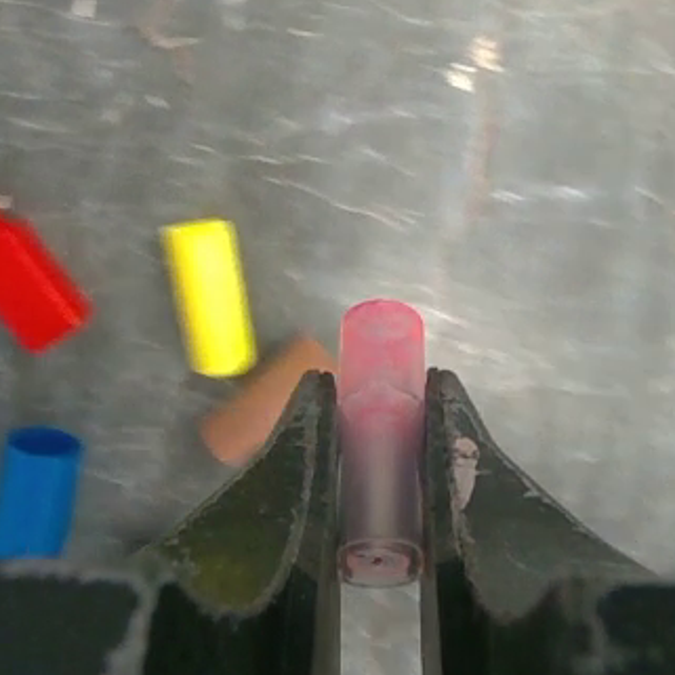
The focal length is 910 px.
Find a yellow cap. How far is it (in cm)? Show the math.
Location: (200, 240)
Edge pixels: (196, 222), (225, 377)
Apparent span = √((225 - 196)² + (377 - 222)²) = 158 px
True span ≈ 3.2 cm
Depth = focal length × true span / apparent span = 910 × 3.2 / 158 = 18.4 cm
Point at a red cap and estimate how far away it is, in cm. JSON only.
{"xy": [26, 289], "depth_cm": 17.2}
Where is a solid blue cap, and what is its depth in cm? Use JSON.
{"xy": [45, 453], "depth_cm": 17.9}
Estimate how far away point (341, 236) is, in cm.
19.3
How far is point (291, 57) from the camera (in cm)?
18.3
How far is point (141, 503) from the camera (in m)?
0.198
